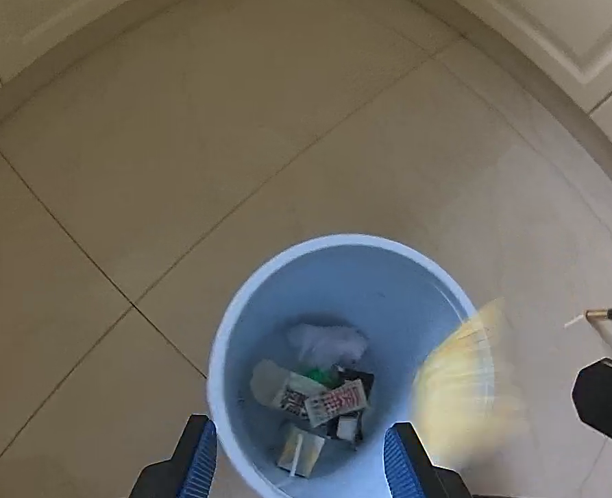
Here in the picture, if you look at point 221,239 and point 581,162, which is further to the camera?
point 581,162

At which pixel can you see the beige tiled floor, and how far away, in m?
(160,183), 0.640 m

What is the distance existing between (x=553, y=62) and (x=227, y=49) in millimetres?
736

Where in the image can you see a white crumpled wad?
(327, 339)

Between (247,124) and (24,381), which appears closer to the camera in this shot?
(24,381)

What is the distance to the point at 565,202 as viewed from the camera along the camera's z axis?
2.584 ft

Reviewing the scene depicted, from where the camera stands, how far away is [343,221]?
669 millimetres

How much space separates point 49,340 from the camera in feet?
1.733

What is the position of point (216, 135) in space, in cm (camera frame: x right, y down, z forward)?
(-14.1, -18.5, 68.5)

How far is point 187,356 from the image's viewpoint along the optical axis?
556 millimetres

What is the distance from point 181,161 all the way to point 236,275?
20.5 centimetres

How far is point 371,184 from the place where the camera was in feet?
2.309

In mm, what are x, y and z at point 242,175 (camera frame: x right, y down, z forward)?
(-95, -113, 667)

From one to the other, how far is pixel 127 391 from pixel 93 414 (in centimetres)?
5.9

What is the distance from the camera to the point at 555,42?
2.706ft

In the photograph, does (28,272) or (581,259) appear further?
(581,259)

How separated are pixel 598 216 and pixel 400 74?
509mm

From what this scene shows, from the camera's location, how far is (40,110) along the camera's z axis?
656 mm

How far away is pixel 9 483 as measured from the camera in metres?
0.441
